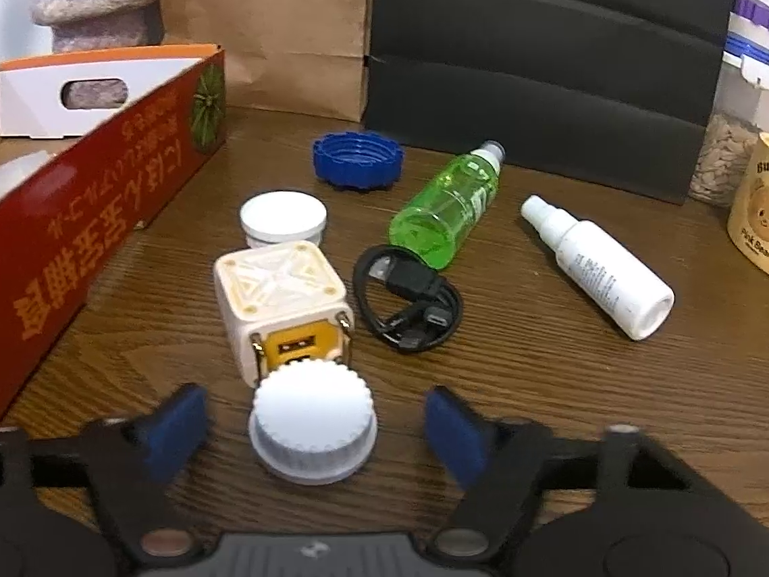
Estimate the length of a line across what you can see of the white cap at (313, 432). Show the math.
Physical size ~ 3.5 cm
Edges: (300, 362), (324, 484)
Size in pixels = sqrt((324 - 300)**2 + (484 - 362)**2) = 124 px
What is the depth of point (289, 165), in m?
0.319
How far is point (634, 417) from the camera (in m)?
0.159
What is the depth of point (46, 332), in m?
0.179
